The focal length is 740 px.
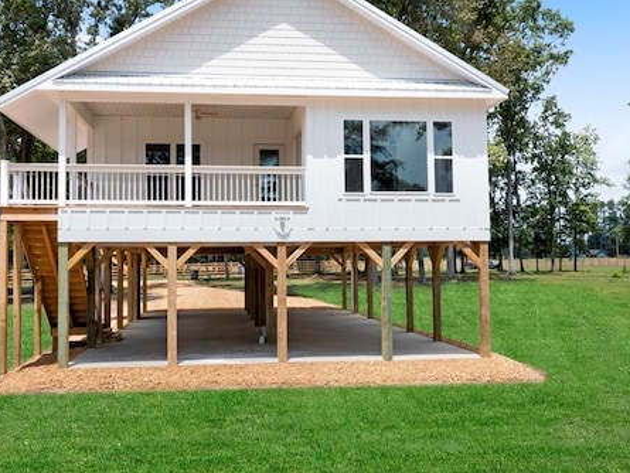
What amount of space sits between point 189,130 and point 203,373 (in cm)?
471

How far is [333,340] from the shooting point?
60.2 feet

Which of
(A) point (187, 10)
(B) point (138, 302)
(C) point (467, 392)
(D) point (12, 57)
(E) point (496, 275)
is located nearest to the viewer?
(C) point (467, 392)

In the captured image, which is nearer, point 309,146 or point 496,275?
point 309,146

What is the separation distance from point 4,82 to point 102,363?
61.3 feet

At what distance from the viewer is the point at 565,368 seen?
1519 cm

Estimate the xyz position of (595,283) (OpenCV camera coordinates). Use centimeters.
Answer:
(1439, 243, 3810)

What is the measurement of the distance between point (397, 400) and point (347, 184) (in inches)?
196

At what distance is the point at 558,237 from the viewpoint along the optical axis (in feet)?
204

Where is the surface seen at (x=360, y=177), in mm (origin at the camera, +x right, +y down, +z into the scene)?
(932, -1211, 15215)

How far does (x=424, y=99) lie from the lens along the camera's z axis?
1525 cm

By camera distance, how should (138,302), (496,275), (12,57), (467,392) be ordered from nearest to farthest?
(467,392) < (138,302) < (12,57) < (496,275)

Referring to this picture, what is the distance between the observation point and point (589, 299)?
91.3 ft

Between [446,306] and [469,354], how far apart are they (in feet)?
34.1

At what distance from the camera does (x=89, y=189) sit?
49.3ft

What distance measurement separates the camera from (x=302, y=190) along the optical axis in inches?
606

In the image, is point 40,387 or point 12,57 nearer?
point 40,387

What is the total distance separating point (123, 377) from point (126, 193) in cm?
385

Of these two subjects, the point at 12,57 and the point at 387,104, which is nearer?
the point at 387,104

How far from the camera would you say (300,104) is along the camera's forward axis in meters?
15.0

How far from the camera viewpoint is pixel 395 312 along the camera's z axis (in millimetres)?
27903

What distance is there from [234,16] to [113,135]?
4.35 metres

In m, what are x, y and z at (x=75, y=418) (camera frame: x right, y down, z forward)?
(-3.47, 2.63, 10.77)
